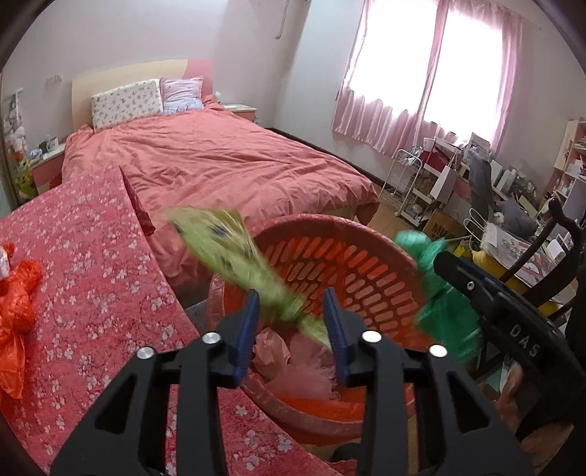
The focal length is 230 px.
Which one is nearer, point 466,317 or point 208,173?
point 466,317

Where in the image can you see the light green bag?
[234, 256]

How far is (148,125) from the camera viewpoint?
1318 millimetres

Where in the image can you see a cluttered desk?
(513, 205)

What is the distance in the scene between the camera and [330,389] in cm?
30.5

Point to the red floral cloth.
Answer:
(92,293)

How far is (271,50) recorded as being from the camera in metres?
2.12

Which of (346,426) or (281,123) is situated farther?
(281,123)

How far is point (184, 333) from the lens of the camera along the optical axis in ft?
0.49

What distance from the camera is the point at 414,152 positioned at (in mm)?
1613

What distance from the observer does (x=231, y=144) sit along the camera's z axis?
115.8 centimetres

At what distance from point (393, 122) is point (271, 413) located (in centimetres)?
235.7

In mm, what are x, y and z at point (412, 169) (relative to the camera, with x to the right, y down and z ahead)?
(1011, -587, 1639)

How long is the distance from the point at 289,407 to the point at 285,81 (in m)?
3.30

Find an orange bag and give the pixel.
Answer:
(18, 304)

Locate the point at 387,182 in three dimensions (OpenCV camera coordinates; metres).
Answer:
(1.012, -0.605, 2.190)

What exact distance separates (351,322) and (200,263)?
0.54m

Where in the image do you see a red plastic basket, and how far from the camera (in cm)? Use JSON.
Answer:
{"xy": [366, 256], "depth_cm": 33.1}

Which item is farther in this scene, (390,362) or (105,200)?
(105,200)

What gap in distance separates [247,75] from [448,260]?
295.4 centimetres

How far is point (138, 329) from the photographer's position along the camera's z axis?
13.9 cm

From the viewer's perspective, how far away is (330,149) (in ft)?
8.43
